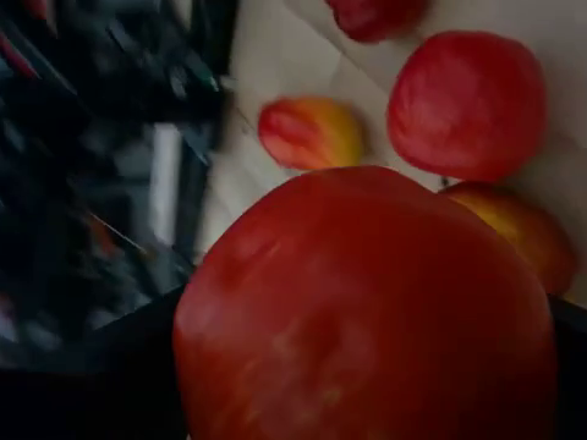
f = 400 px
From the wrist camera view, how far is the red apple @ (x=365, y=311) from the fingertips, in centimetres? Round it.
5 cm

